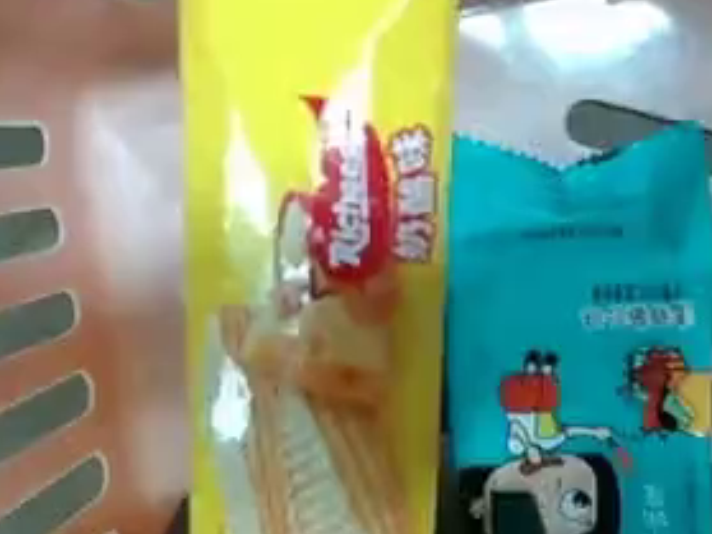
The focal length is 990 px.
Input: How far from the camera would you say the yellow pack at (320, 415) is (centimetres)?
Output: The camera is 11 cm from the yellow pack at (320, 415).
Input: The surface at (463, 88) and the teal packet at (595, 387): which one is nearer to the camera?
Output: Pretty sure it's the teal packet at (595, 387).
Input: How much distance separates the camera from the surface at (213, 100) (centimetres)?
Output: Maybe 11 cm.
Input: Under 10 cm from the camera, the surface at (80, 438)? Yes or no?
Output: no
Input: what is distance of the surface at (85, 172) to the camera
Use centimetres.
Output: Its depth is about 21 cm.
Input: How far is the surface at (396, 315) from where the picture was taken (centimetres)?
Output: Somewhere near 11 cm.
